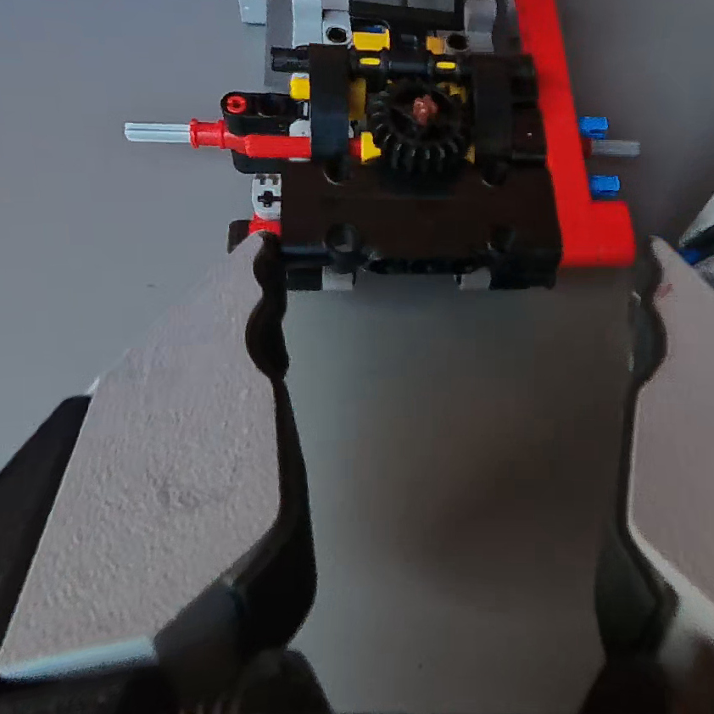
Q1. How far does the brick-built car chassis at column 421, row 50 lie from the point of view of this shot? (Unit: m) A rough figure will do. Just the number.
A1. 0.14

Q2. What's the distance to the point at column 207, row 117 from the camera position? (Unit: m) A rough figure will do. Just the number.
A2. 0.20

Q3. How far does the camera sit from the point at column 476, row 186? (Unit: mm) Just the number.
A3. 137

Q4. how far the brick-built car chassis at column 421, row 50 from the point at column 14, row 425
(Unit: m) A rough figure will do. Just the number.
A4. 0.12

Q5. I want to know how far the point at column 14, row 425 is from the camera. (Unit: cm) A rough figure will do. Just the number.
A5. 17

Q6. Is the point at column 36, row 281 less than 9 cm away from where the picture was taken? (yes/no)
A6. No

